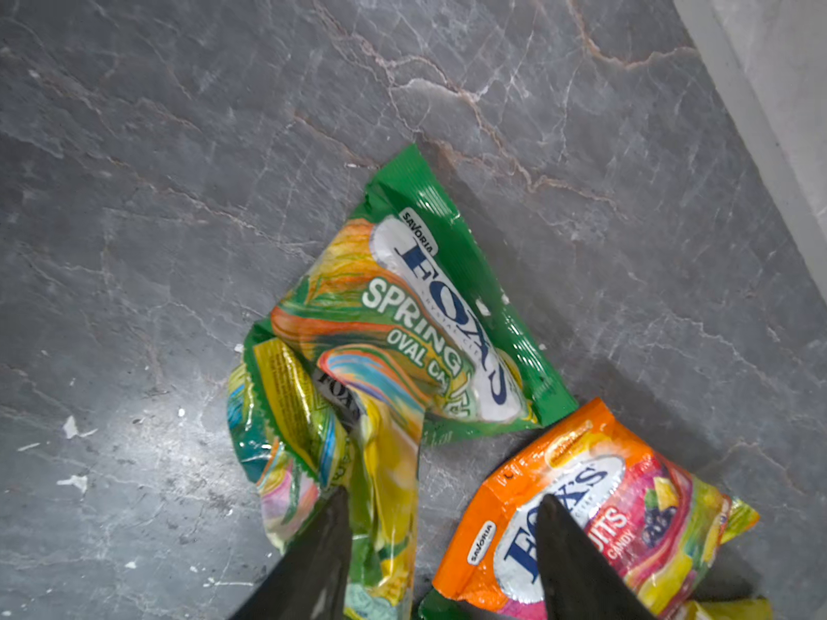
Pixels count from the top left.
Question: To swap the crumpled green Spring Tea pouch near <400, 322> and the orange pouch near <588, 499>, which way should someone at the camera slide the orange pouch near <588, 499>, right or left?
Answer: left

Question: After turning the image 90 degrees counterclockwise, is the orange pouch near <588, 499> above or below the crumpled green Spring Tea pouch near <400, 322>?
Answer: above

